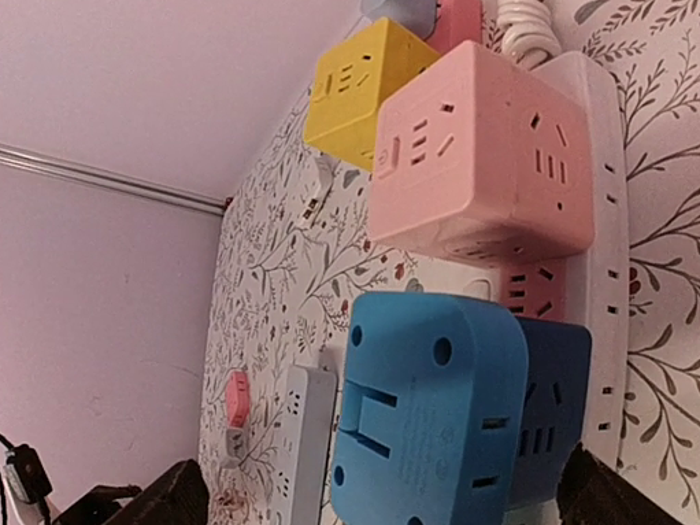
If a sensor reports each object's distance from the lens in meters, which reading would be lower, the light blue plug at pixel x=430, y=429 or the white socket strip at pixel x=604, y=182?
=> The light blue plug.
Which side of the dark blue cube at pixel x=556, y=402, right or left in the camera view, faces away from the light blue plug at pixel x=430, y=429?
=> Right.
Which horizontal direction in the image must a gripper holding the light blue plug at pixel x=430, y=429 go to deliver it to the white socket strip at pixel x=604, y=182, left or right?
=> Right.
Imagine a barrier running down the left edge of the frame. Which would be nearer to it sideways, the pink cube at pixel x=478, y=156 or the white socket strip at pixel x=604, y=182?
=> The pink cube.
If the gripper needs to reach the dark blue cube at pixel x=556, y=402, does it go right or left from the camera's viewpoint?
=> Right.
